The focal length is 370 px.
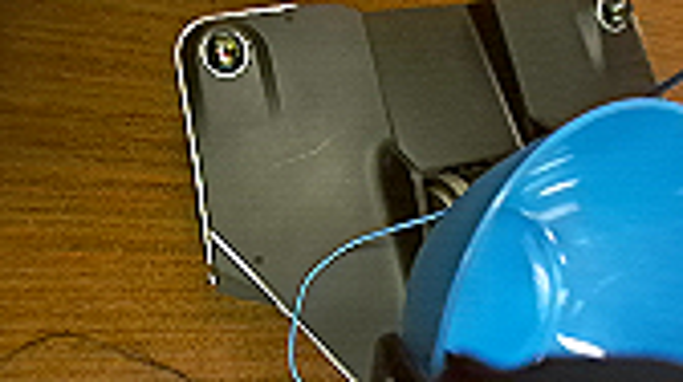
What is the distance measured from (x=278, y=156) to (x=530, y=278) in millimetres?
295

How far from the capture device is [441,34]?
52.3cm

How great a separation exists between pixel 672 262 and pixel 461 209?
11.5cm

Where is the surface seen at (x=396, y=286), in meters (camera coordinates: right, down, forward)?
(0.061, 0.105, 0.407)

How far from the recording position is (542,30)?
51.0cm

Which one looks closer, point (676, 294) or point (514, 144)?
point (676, 294)

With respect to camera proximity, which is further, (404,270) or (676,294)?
(404,270)

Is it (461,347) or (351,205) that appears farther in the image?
(351,205)

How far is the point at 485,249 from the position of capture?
0.584ft

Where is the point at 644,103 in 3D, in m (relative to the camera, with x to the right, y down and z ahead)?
(0.110, -0.032, 0.133)

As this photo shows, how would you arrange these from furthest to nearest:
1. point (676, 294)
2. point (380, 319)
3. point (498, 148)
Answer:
1. point (498, 148)
2. point (380, 319)
3. point (676, 294)

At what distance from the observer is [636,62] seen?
1.747 ft

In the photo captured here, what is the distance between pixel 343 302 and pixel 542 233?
25.1cm

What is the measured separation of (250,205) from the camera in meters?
0.40

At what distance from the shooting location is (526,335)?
0.18 meters

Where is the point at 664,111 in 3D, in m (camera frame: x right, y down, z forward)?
(0.122, -0.030, 0.139)

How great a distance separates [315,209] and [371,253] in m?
0.08

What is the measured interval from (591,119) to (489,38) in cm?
44.5

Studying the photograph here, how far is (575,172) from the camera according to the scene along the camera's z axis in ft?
0.55

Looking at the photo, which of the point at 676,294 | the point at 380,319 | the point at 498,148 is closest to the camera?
the point at 676,294

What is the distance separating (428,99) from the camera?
49.5 centimetres

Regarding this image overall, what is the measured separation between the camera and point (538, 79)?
0.50 meters

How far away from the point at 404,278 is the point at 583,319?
0.23m
